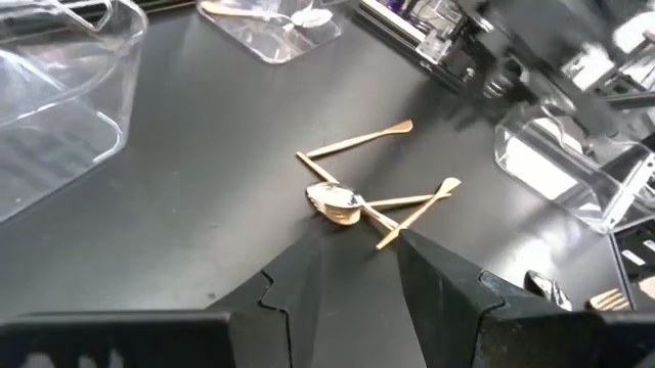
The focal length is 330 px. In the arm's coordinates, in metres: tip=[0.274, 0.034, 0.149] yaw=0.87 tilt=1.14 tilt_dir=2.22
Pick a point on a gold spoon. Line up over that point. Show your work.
Gold spoon: pixel (401, 128)
Where the gripper would land: (244, 362)
Gap right in the picture ≈ 0.165 m
Gap up in the picture ≈ 0.324 m
Picture right, in the arm's axes = (cos(yaw), sin(yaw)) = (cos(0.87), sin(0.87)) = (0.645, 0.764)
Picture up, in the arm's axes = (-sin(yaw), cos(yaw)) = (-0.764, 0.645)
Move = gap right · picture right + gap up · picture up = 0.165 · (0.645, 0.764) + 0.324 · (-0.764, 0.645) = (-0.141, 0.335) m
Goal = tip + move = (0.274, 0.034) + (-0.141, 0.335) = (0.133, 0.369) m
Distance to move = √((-0.141)² + 0.335²) = 0.363 m
Already lined up (within 0.02 m)? 0.363 ≥ 0.02, so no
